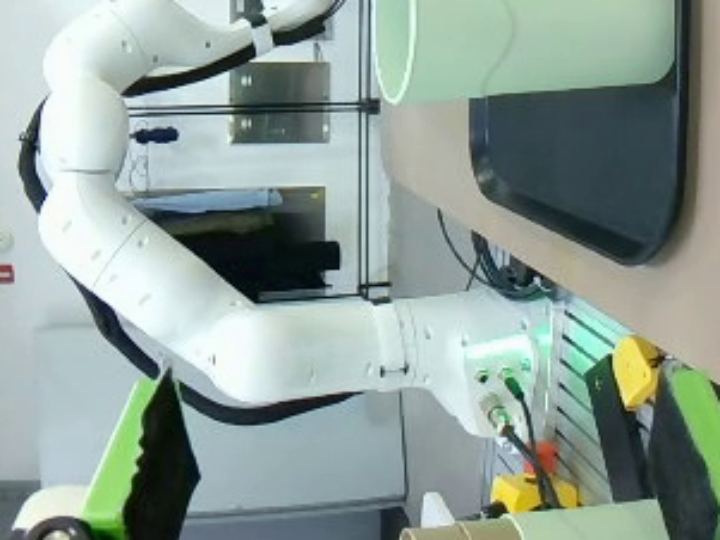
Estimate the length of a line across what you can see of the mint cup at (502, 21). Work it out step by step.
True size ≈ 17.1 cm
Edges: (374, 21), (675, 21)
Size in the image = 675 - 374 = 301 px
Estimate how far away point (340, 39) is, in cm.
425.8
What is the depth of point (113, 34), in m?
1.112
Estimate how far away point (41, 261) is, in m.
4.089
